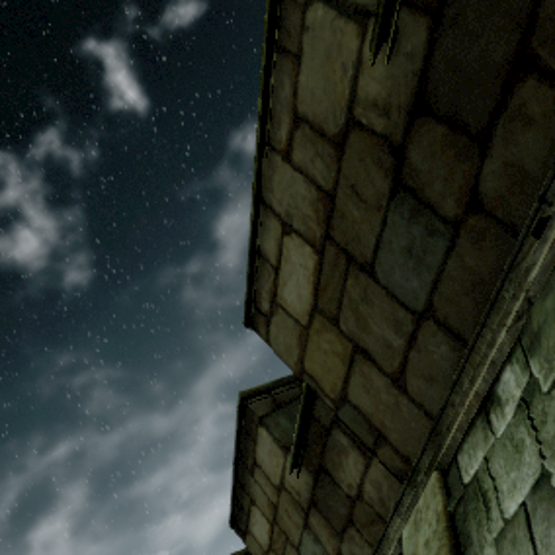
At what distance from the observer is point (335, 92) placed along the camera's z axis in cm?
327

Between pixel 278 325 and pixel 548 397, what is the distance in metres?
2.55

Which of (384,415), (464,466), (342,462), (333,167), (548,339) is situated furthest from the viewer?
(342,462)

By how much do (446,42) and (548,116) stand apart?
1.75 feet

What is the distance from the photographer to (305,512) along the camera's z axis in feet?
18.1

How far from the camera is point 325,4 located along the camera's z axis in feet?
10.3

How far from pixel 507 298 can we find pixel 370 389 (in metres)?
1.41

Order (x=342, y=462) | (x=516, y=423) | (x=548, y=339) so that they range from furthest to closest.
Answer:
(x=342, y=462) → (x=516, y=423) → (x=548, y=339)

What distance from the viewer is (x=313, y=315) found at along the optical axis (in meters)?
4.22

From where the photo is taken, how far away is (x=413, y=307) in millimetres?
3368

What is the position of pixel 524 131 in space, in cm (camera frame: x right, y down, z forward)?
(95, -55, 249)

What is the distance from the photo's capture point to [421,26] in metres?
2.71

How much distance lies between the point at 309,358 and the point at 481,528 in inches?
75.2

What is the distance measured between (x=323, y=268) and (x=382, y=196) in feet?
2.56

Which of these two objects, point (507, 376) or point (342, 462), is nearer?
point (507, 376)

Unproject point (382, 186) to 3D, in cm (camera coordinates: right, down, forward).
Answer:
(53, -45, 323)

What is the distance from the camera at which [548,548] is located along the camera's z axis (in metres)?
2.17

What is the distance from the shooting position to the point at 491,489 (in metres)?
2.68

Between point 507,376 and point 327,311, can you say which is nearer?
point 507,376

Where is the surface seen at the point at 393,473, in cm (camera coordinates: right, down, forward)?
(77, 132, 411)

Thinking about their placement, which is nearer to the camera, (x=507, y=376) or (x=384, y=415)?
(x=507, y=376)

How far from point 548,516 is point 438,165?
154 centimetres

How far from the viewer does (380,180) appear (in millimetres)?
3229
